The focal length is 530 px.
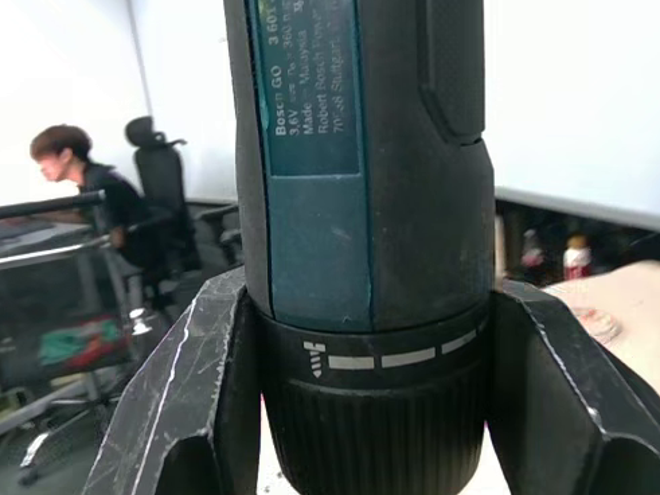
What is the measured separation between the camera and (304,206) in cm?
7.0

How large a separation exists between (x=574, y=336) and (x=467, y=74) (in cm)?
3.8

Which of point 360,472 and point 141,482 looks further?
point 360,472

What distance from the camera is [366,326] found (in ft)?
0.234

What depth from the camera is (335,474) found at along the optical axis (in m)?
0.081

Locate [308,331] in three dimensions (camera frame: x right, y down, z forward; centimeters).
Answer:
(-0.3, 1.2, 7.3)

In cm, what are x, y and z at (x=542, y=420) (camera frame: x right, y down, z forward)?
(2.8, 2.3, 7.0)

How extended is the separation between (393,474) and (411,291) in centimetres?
2.9

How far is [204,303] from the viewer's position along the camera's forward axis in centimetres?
8.0

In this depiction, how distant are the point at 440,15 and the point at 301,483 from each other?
2.95 inches

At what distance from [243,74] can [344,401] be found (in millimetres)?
47

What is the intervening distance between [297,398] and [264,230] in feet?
0.083

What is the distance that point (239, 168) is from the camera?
0.074m

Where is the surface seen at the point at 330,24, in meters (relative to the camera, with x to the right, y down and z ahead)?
(0.000, -0.027, 0.063)

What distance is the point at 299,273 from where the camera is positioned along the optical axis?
0.072 meters

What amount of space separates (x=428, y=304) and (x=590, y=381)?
0.022m

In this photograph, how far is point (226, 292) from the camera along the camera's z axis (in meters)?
0.083

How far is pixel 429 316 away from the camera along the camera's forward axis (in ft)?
0.238

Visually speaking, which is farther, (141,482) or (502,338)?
(502,338)

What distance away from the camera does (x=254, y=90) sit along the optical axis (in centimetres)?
6.9
